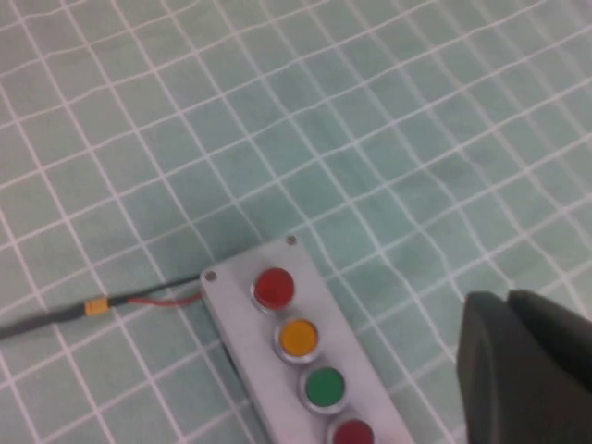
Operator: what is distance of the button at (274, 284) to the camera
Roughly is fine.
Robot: Somewhere near 34 centimeters.
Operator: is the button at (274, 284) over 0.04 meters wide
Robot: nope
